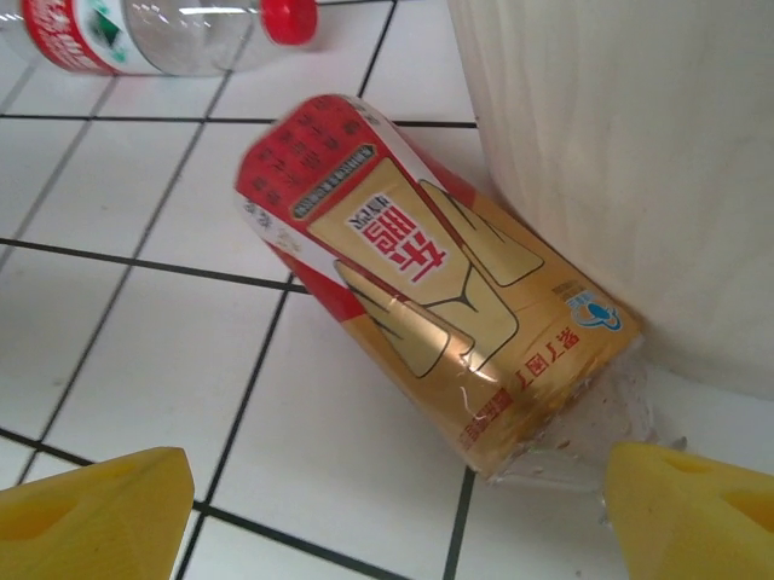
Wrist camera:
Query: Give the coordinates of the bottle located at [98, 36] relative to where the fingertips meet when the gripper is closed, in inches, camera axes x right, y up, z backward.
Result: (-6.9, 7.5, -7.5)
